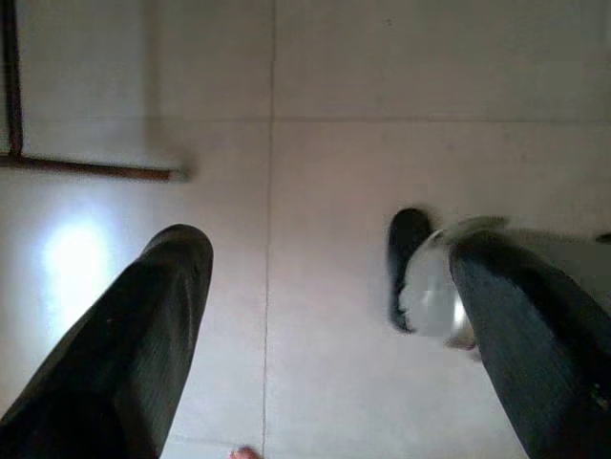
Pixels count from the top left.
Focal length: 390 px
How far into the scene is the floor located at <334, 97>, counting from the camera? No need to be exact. 619 millimeters
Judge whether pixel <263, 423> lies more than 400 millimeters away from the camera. yes
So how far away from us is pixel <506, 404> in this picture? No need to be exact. 79 millimeters
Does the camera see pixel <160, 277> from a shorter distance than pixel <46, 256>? yes
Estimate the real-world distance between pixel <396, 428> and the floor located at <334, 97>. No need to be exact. 567 millimeters
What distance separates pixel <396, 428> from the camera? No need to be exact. 668 millimeters
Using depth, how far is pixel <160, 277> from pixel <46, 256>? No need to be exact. 807 millimeters
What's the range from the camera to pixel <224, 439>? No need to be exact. 718 millimeters
